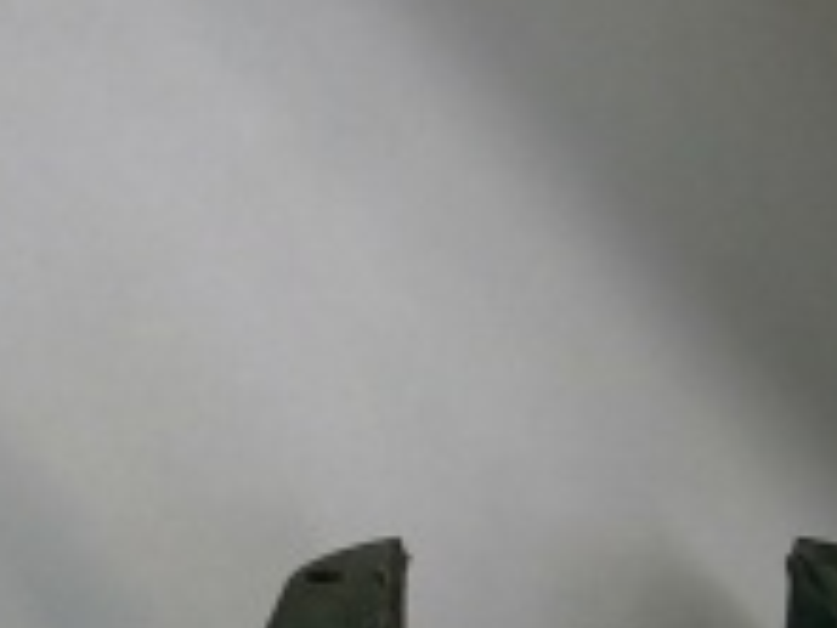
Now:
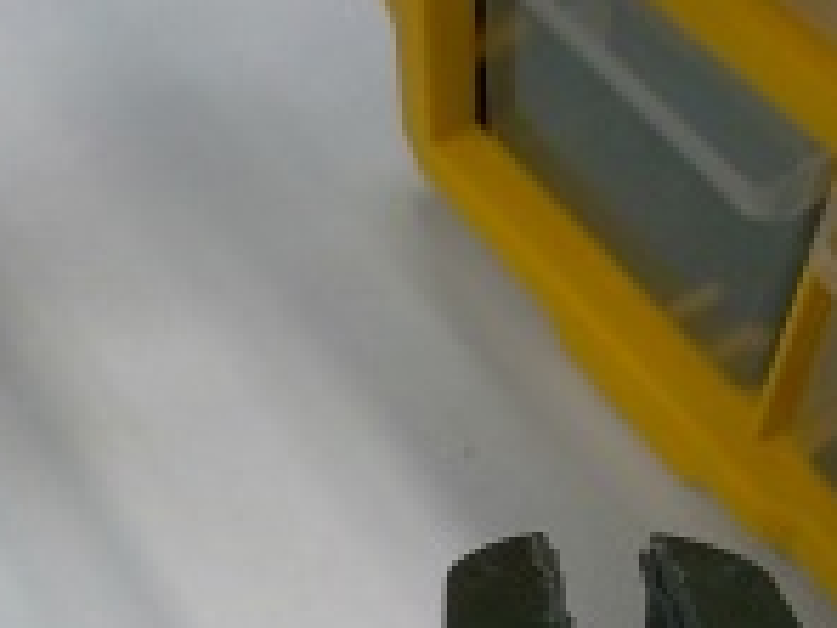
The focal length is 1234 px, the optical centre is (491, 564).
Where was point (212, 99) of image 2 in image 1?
out of view
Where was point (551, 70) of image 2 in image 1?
out of view
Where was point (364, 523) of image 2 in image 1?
out of view
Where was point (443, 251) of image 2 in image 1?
out of view
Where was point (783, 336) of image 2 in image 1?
out of view
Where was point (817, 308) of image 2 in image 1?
out of view
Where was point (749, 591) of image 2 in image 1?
on the gripper
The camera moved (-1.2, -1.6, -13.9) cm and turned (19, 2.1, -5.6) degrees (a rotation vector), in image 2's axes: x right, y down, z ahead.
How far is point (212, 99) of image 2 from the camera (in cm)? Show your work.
Match in image 1: out of view, so can't triangulate
Estimated depth ≈ 36.7 cm
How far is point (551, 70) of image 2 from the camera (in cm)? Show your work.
Match in image 1: out of view, so can't triangulate
Estimated depth ≈ 28.0 cm
